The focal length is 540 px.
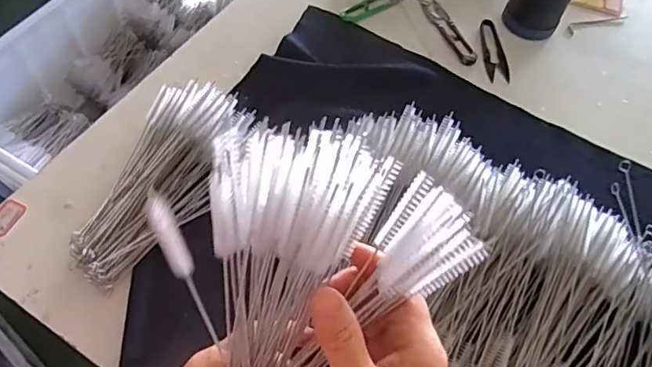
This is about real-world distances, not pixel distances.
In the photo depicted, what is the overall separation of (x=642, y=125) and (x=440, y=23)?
0.865ft

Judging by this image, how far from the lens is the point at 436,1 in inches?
28.01

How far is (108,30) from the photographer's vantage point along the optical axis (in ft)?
3.423

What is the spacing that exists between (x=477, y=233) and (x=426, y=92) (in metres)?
0.190

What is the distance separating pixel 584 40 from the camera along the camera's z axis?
70.3 cm

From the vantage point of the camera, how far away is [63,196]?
51.2cm

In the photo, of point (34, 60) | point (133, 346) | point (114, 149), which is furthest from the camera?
point (34, 60)

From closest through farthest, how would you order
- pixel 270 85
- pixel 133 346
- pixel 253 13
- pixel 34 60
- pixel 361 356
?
pixel 361 356, pixel 133 346, pixel 270 85, pixel 253 13, pixel 34 60

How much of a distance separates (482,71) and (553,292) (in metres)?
0.291

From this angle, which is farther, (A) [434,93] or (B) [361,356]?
(A) [434,93]

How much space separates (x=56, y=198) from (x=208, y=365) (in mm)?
281

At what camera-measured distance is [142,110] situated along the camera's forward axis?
22.03 inches

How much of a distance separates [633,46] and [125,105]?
62.9 cm

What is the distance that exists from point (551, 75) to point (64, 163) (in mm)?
562

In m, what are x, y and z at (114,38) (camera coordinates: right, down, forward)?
(-0.412, -0.281, 1.031)

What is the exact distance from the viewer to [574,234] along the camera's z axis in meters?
0.491

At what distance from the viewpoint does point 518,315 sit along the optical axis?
470 millimetres

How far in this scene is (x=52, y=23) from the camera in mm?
926

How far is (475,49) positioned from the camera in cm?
67.2

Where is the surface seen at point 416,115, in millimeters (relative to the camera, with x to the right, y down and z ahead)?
(89, -67, 535)

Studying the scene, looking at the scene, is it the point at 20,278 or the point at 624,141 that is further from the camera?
the point at 624,141

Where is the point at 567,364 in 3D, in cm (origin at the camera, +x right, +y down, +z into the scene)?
(20.0, 15.0, 45.9)

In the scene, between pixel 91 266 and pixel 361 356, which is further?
pixel 91 266
